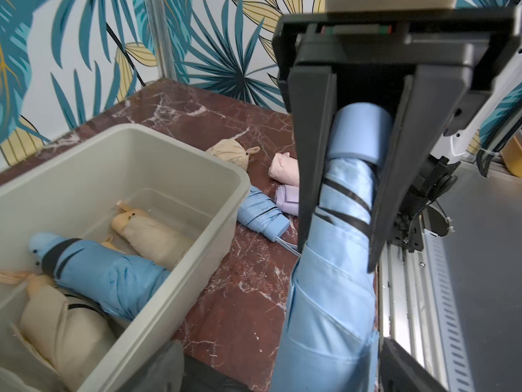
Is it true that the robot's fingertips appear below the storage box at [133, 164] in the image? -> Yes.
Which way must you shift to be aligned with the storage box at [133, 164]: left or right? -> Left, judging by the image.
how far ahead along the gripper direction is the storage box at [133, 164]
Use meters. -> Approximately 0.302 meters.
